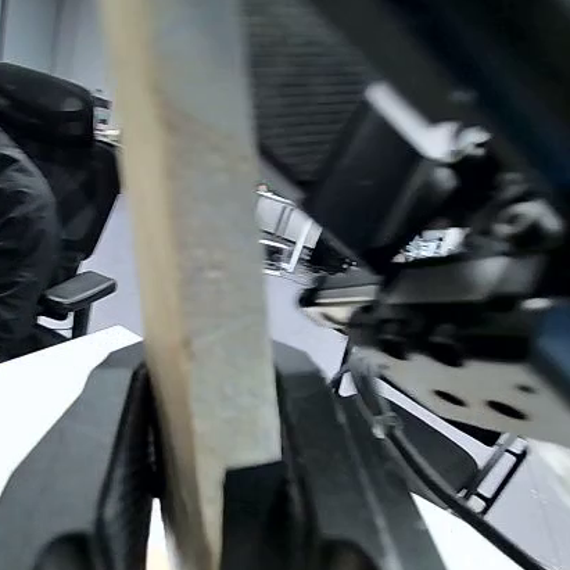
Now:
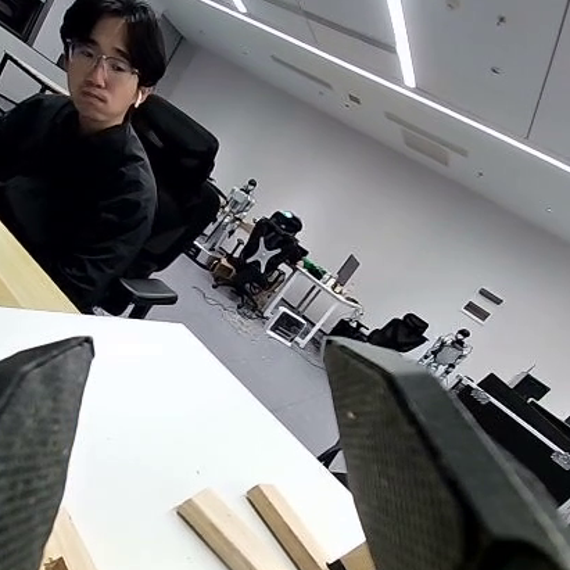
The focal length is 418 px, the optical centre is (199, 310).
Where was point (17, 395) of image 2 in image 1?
on the gripper
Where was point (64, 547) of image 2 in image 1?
out of view
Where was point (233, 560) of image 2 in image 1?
out of view
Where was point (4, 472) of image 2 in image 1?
on the gripper
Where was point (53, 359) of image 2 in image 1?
on the gripper
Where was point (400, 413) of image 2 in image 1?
on the gripper
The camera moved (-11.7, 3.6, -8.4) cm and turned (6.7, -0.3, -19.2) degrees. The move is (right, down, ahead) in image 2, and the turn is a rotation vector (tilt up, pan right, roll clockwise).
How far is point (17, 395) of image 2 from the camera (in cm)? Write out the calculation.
In image 1: it moves with the camera, so can't triangulate
Estimated depth ~ 6.5 cm
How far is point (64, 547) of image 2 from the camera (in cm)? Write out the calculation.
In image 1: out of view, so can't triangulate
Estimated depth ~ 26.3 cm
